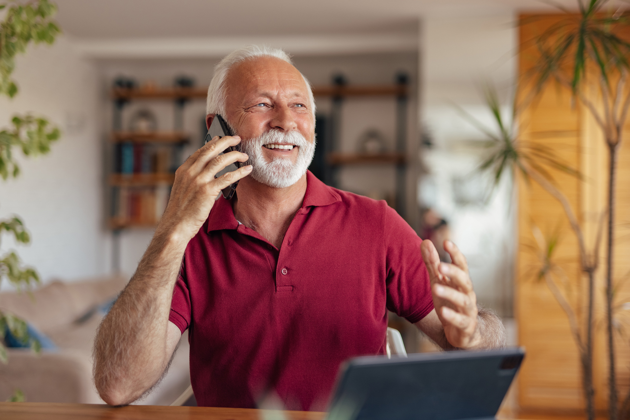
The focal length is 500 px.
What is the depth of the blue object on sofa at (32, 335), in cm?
241.8
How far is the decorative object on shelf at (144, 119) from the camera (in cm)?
490.6
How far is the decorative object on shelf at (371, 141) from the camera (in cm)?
464.5
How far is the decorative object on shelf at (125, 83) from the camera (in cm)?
483.2
